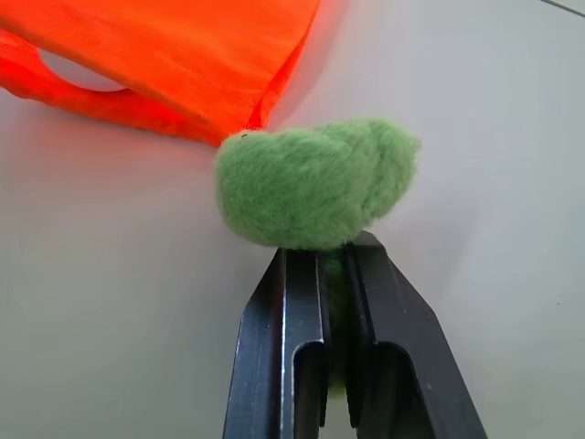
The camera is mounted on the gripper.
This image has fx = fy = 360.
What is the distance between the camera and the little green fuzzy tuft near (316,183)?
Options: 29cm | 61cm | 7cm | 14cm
7cm
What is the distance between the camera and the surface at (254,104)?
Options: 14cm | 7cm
14cm
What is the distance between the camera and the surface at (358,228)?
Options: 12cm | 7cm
7cm
